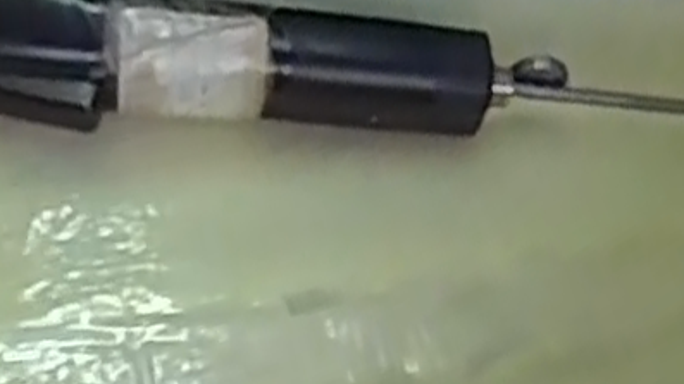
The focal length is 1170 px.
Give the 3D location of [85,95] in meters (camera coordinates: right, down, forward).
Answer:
(-0.076, -0.029, 0.347)

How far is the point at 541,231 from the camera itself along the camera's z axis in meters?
0.36

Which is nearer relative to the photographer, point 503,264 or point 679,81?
point 503,264

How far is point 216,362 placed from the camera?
318 mm

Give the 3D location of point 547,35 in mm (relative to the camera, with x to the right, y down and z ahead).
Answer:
(67, -52, 389)

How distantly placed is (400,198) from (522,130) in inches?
1.90

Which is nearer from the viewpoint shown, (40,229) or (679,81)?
(40,229)

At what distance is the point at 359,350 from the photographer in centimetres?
32.5

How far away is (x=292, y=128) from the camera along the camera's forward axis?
36.8 cm

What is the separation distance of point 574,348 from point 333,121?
0.10m

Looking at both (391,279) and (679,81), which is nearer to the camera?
(391,279)

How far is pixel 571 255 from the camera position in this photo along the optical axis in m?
0.36

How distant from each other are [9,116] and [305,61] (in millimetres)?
92

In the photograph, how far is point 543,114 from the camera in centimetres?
38.0

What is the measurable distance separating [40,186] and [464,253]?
0.13 metres

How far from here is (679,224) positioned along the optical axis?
0.37m

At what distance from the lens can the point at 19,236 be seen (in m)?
0.34

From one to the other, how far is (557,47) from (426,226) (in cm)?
8.2

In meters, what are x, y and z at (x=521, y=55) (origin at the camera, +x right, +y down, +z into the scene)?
(0.057, -0.043, 0.377)

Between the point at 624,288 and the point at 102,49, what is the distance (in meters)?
0.17

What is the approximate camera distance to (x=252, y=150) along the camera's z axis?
1.210ft
